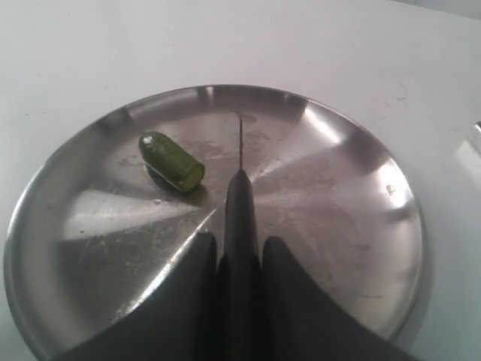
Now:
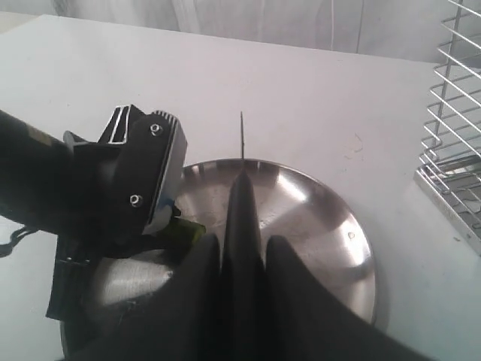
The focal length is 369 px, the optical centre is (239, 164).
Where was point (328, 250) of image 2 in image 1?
[361, 200]
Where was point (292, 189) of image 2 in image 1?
[321, 128]
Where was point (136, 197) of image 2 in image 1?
moved
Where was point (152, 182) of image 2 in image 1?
moved
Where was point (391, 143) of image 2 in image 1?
[442, 95]
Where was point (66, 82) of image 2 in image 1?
out of view
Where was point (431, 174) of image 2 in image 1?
out of view
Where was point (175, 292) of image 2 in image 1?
on the gripper
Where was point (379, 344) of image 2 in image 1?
on the gripper
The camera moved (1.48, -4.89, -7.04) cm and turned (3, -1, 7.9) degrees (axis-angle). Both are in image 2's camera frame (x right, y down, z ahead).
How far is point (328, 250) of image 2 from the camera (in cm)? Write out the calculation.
Same point in image 1: (361, 200)
Lens distortion: small
Without the rotation = (361, 200) rotated by (-3, 1, -7.9) degrees = (374, 202)
Shift in y = 202 - 250 = -48 px
Pixels from centre = 202 - 164 = 38 px
Depth = (focal length * move down - pixels from centre * move ahead) / shift = (369 * (-4.89) - 38 * (-7.04)) / (-48) = (-1804.41 - (-267.52)) / (-48) = -1536.89 / (-48) = 32.0 cm
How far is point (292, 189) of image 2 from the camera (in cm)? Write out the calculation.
Same point in image 1: (321, 128)
Lens distortion: small
Without the rotation = (321, 128) rotated by (-3, 1, -7.9) degrees = (323, 136)
Shift in y = 136 - 189 = -53 px
Pixels from centre = 136 - 164 = -28 px
Depth = (focal length * move down - pixels from centre * move ahead) / shift = (369 * (-4.89) - (-28) * (-7.04)) / (-53) = (-1804.41 - 197.12) / (-53) = -2001.53 / (-53) = 37.8 cm
